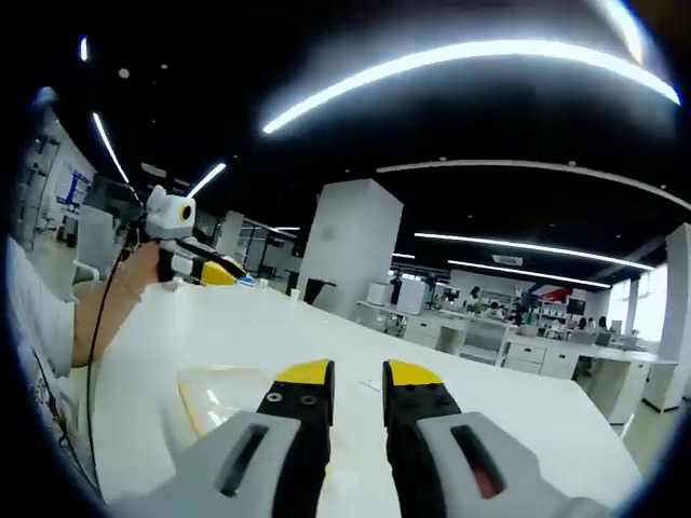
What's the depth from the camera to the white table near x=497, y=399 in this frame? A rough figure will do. 0.5 meters.
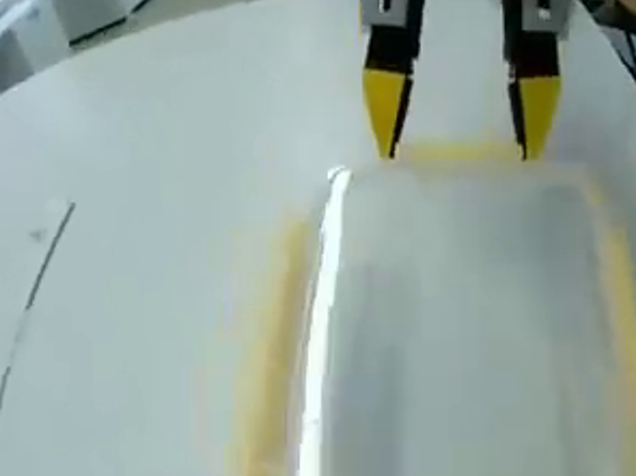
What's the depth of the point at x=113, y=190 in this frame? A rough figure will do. 0.4 meters.
